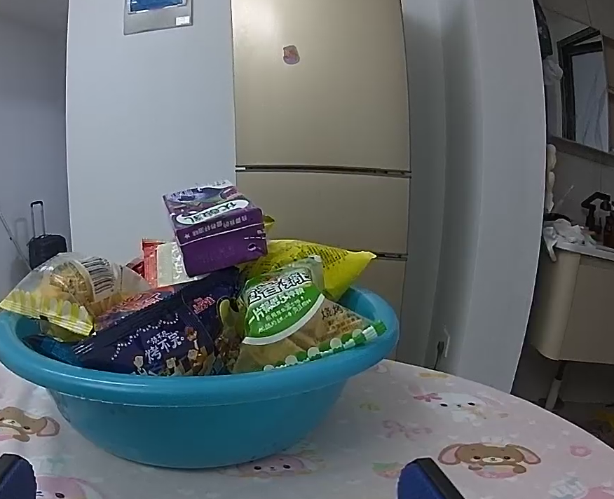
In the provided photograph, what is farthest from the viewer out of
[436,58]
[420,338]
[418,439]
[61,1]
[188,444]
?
[61,1]

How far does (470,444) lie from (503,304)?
3.825ft

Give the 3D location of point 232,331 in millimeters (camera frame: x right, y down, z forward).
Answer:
(-52, 58, 295)

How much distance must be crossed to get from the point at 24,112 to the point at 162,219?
219.5 centimetres

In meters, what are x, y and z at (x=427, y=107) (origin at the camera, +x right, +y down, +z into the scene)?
(0.528, -0.610, 1.721)

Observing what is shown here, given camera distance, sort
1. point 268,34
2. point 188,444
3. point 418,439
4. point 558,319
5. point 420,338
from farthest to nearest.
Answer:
point 420,338
point 558,319
point 268,34
point 418,439
point 188,444

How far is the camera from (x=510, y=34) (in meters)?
1.221

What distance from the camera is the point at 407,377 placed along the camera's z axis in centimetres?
46.0

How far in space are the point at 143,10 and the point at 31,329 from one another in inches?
74.32

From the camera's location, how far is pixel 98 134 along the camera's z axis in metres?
1.796

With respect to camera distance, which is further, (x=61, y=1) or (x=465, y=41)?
(x=61, y=1)

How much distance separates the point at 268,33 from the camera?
1205mm

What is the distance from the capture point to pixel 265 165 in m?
1.278

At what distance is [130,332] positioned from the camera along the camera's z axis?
0.241 m

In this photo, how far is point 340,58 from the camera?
3.961ft

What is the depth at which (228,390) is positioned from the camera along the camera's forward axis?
8.24 inches

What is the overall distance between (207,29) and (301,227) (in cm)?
106.7

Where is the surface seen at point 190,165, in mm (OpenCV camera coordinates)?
(-490, -375, 1808)

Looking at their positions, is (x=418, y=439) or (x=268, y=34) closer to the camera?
(x=418, y=439)

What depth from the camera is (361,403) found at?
39.6 cm

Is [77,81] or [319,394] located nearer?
[319,394]

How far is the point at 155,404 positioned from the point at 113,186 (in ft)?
6.099

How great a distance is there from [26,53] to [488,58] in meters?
3.422
